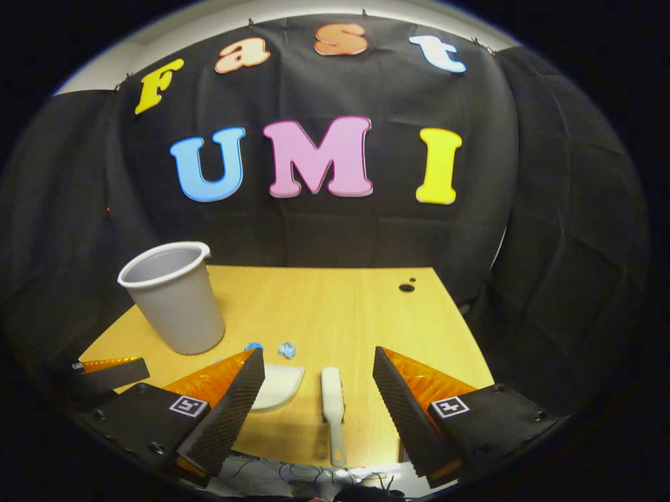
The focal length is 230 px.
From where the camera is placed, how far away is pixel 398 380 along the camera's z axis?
0.088 meters

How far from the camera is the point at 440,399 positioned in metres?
0.068

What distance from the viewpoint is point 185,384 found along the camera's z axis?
6.9 cm

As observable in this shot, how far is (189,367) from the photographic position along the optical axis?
31.5 centimetres

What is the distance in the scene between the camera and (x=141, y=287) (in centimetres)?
23.4

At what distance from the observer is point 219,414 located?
0.180 feet

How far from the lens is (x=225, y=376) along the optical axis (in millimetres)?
86

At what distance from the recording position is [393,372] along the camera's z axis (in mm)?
96

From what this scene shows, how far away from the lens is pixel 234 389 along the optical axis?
7.6 cm
